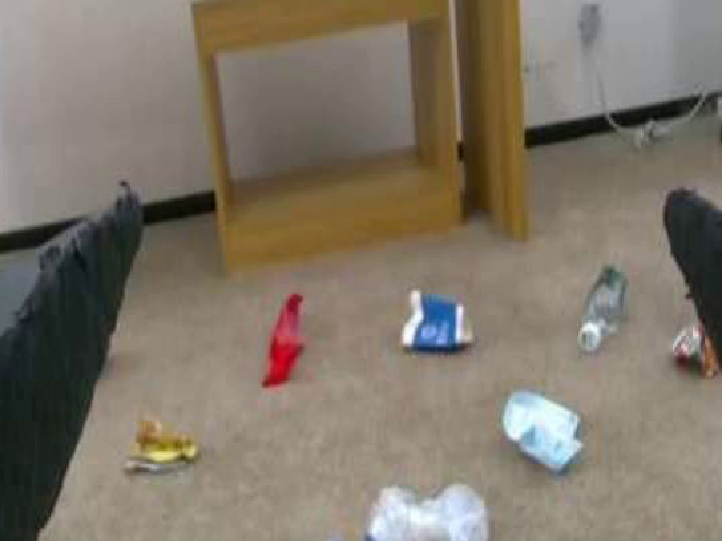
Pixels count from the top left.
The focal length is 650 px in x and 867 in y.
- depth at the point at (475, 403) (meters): 0.95
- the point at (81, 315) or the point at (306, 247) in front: point at (81, 315)
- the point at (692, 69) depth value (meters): 2.08
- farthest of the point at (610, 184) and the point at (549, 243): point at (610, 184)
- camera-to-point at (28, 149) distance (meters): 1.80
